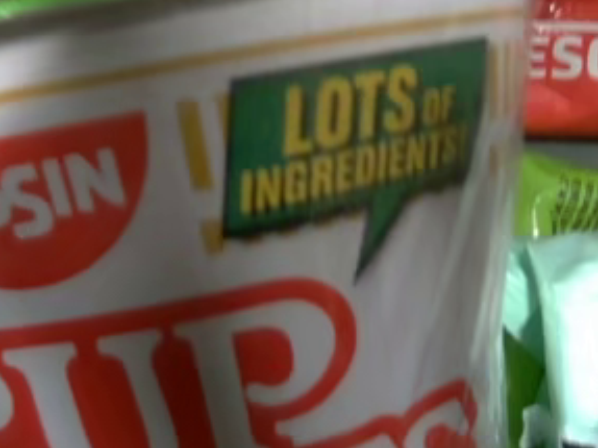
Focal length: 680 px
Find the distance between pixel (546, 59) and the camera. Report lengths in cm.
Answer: 12.9
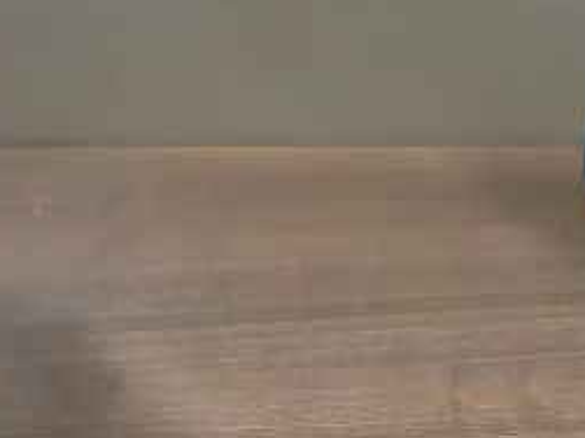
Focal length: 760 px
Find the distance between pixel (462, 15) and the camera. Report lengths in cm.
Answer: 57.2
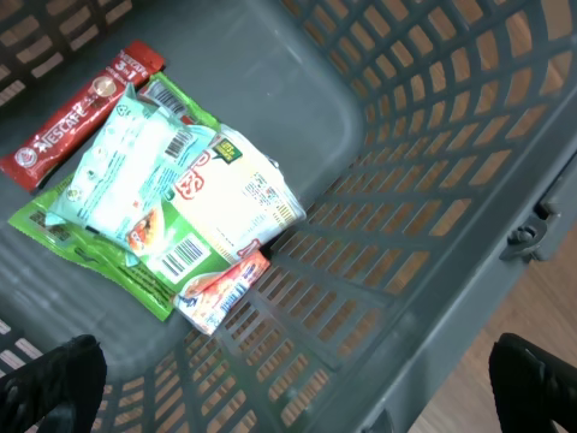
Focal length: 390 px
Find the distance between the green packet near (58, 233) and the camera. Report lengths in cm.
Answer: 31.0
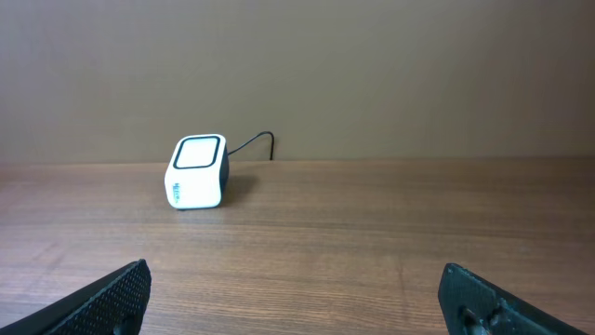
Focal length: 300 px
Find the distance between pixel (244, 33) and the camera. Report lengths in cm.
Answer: 54.0
